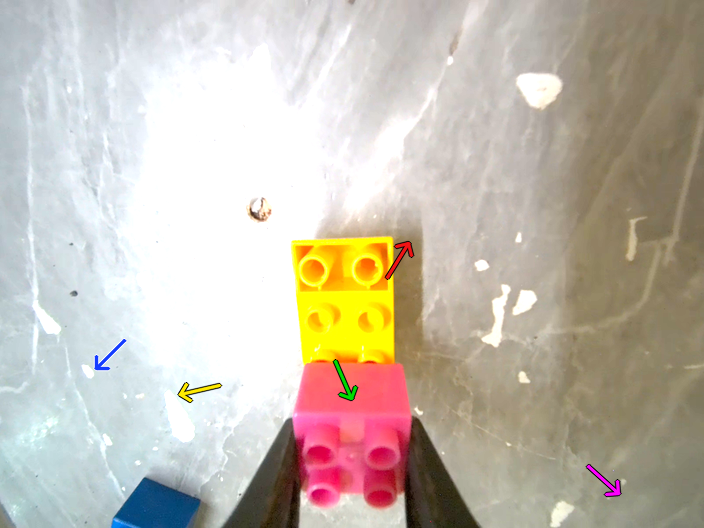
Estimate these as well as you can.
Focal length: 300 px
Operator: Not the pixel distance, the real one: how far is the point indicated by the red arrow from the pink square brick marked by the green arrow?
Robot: Approximately 54 millimetres.
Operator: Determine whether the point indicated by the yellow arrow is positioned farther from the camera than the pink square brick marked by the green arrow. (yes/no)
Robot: Yes.
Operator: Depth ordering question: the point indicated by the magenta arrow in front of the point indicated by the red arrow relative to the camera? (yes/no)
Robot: No.
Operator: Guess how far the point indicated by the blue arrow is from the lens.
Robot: About 137 millimetres from the camera.
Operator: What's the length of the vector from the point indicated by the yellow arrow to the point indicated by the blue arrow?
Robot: It's about 41 millimetres.
